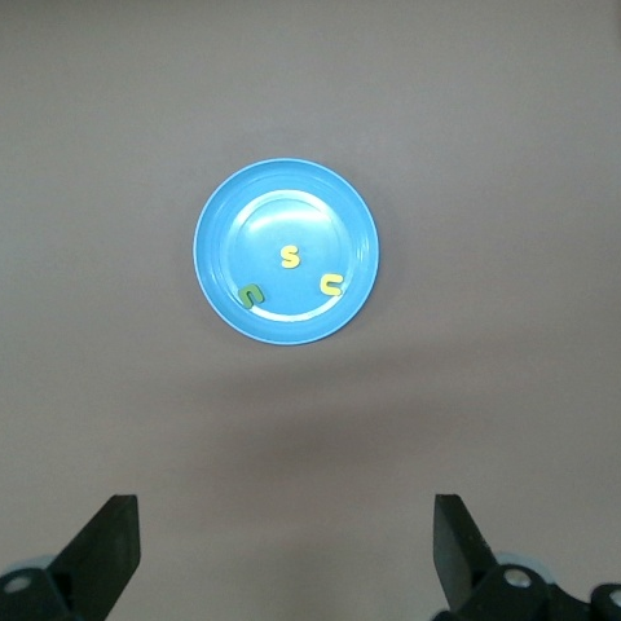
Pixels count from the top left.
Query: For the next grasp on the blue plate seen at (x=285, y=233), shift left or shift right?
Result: left
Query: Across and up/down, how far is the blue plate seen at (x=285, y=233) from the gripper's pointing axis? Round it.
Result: 3 cm to the left / 12 cm up
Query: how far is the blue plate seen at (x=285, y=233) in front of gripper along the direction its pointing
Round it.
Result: roughly 40 cm
